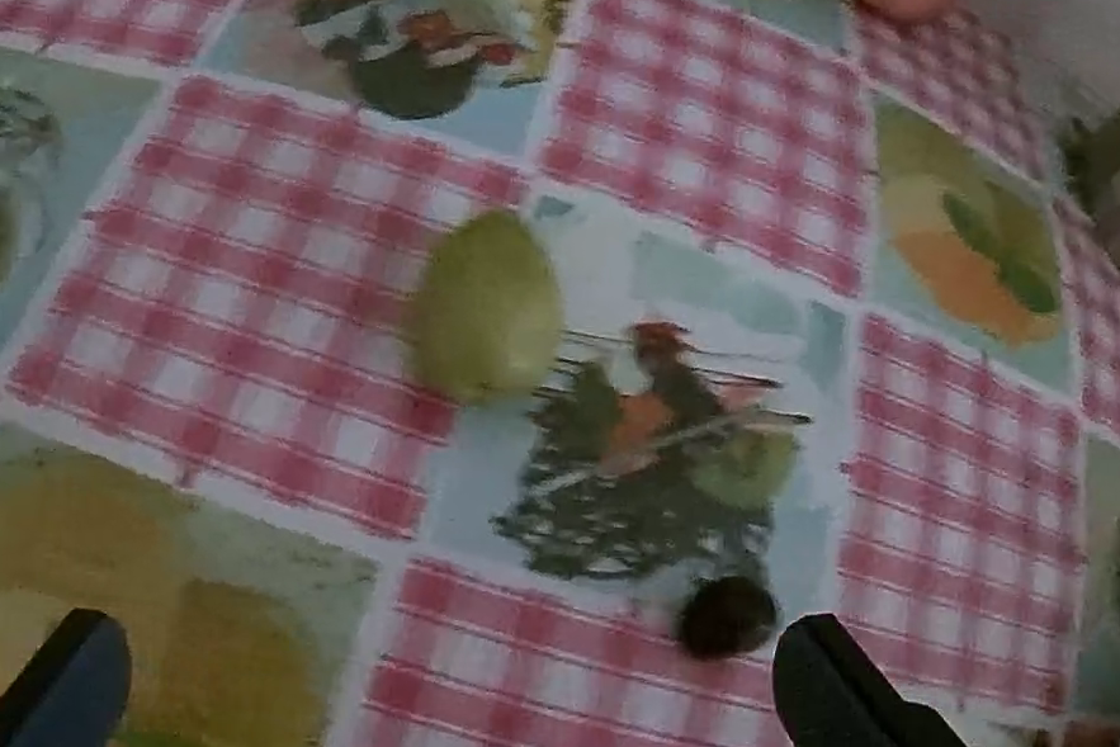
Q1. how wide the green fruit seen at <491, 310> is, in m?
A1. 0.037

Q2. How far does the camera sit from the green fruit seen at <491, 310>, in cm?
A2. 18.9

